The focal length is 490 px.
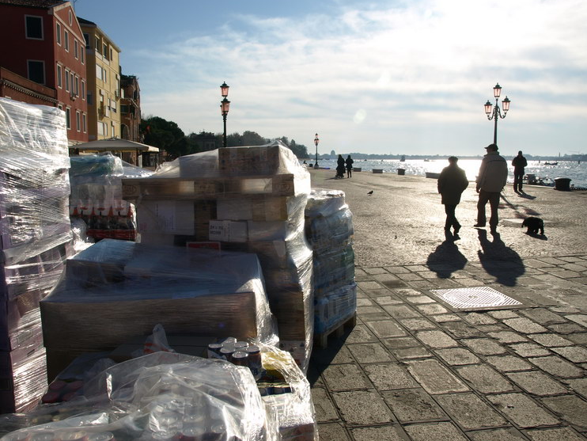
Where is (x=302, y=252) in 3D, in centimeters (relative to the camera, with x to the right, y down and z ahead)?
(8, 26, 404)

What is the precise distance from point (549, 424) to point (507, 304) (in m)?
2.71

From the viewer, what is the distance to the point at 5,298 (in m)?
3.41

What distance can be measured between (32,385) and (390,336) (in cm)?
314

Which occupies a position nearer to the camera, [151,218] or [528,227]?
[151,218]

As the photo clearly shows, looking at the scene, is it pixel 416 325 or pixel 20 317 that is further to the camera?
pixel 416 325

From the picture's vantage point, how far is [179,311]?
3.05m

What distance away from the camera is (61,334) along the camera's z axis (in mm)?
3118

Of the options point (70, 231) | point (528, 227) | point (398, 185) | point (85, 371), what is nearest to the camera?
point (85, 371)

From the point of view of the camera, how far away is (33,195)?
3.78 metres

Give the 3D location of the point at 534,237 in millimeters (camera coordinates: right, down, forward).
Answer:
(5045, 364, 10257)

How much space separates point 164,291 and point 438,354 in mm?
2573

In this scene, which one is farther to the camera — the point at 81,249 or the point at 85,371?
the point at 81,249

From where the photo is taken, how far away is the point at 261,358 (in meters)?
2.74

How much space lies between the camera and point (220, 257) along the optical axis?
141 inches

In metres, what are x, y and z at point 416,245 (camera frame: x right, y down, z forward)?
(2.41, 0.50, 9.60)

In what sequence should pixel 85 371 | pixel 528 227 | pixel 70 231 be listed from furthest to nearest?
pixel 528 227 → pixel 70 231 → pixel 85 371

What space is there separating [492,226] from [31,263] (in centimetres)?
977

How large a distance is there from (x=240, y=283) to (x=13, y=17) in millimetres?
38606

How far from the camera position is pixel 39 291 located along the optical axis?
149 inches

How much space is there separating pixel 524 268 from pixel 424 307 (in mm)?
2830

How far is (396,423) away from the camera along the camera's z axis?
3.28 metres

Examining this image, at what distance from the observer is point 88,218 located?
836cm
